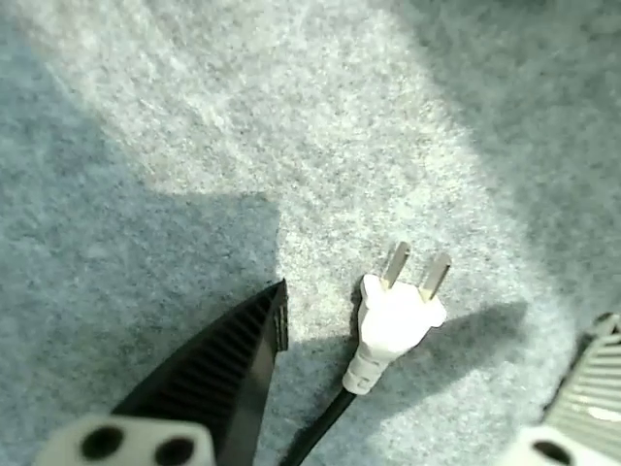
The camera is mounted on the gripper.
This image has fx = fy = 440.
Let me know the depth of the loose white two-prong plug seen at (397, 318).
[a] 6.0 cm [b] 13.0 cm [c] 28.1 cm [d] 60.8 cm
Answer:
b
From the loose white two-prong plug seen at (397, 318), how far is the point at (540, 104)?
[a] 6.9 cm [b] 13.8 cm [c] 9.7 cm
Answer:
a
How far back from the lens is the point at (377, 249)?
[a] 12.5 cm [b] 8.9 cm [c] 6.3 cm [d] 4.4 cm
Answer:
a
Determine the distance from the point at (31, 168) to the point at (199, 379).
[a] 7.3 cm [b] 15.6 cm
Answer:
a
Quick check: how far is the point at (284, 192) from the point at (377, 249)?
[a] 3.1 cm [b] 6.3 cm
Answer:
a
